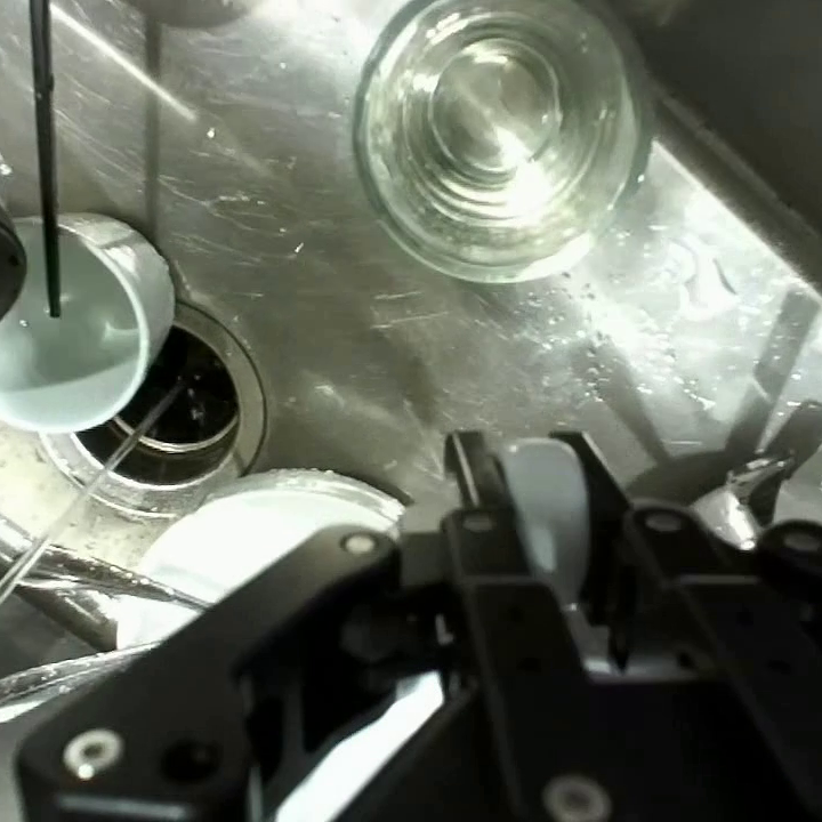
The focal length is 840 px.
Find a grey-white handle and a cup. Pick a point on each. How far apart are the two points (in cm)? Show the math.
Grey-white handle: at (27, 688), depth ≈ 37.0 cm
Cup: at (53, 372), depth ≈ 38.0 cm
Gap in the image plane ≈ 14.1 cm
Depth gap = 38.0 - 37.0 = 1.0 cm
Straight-line distance = sqrt(gap in the image plane^2 + depth gap^2) = sqrt(14.1^2 + 1.0^2) = 14.1 cm
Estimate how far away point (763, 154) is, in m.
0.333
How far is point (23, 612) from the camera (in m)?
0.428
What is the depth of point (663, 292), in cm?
37.6
